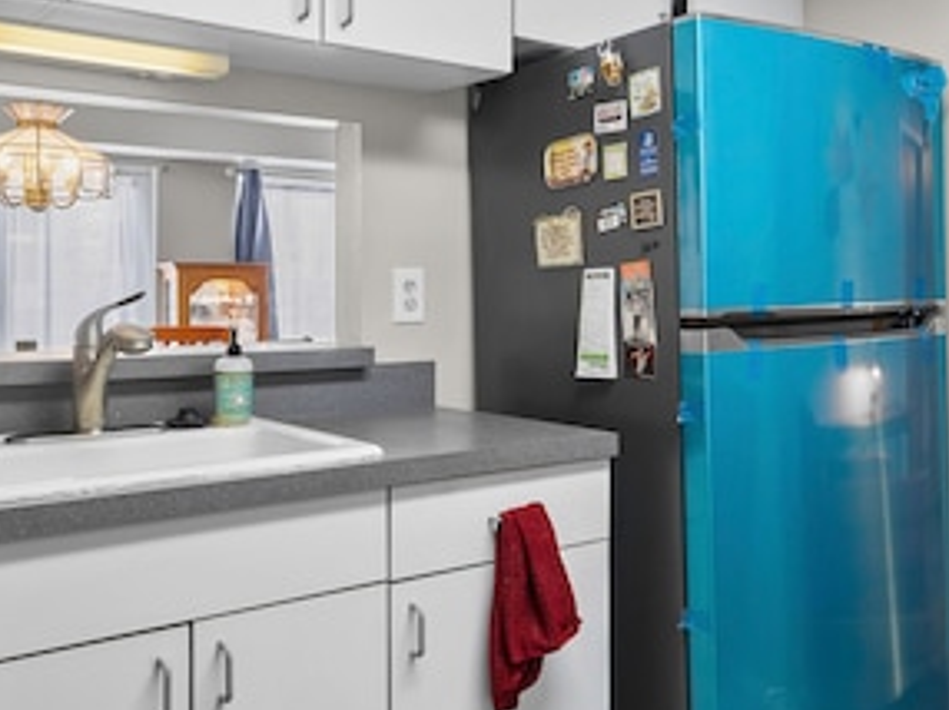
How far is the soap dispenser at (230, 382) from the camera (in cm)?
205.1
